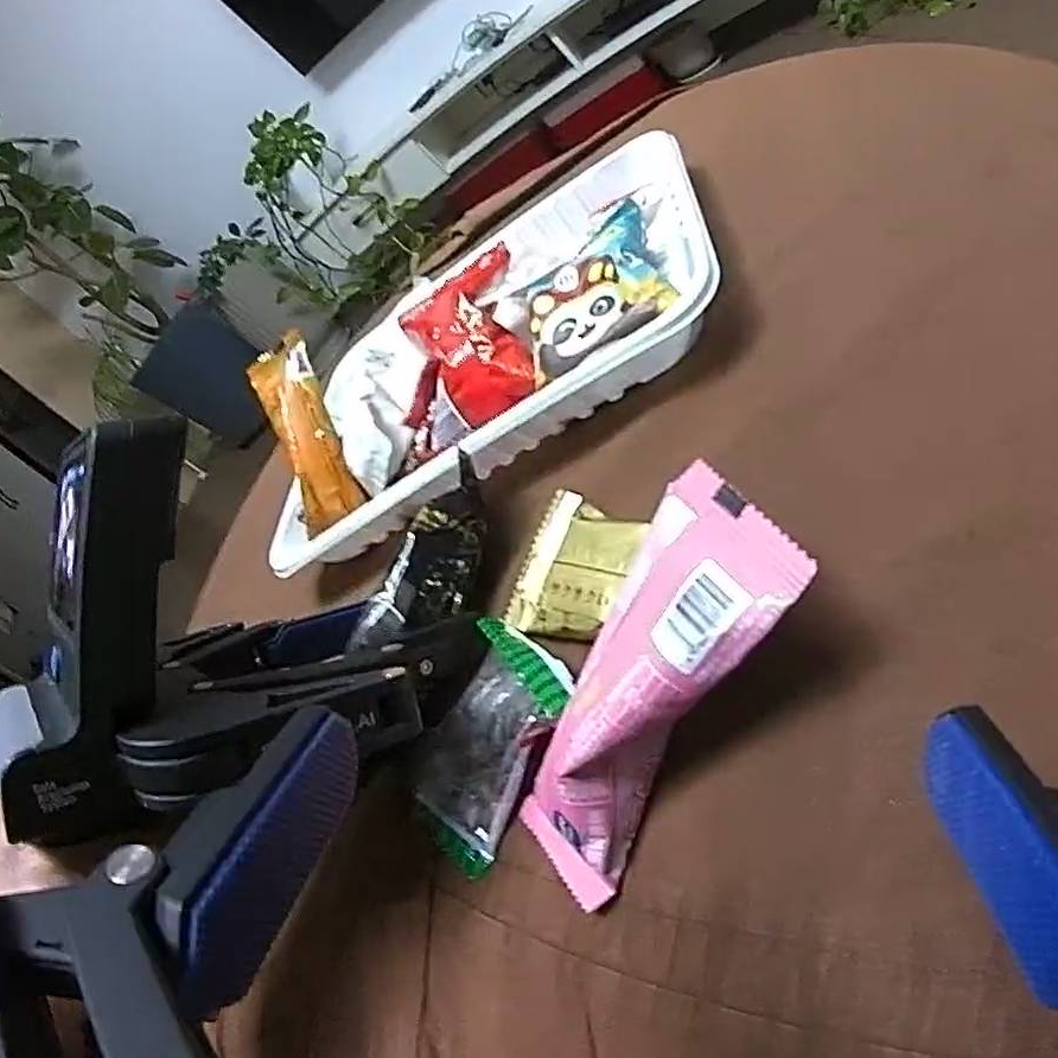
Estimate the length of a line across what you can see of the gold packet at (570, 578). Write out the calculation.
Actual size: about 4.2 cm
Opposite edges: (546, 635), (599, 512)
Size in the image = sqrt((599 - 546)^2 + (635 - 512)^2) = 134 px
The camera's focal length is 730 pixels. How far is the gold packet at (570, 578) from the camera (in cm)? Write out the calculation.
Distance = focal length * actual size / size in the image = 730 * 4.2 / 134 = 22.9 cm
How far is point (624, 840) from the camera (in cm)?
16.7
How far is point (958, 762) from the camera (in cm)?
9.6
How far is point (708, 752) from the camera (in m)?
0.172
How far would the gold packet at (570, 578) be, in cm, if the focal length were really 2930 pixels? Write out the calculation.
Distance = focal length * actual size / size in the image = 2930 * 4.2 / 134 = 91.8 cm
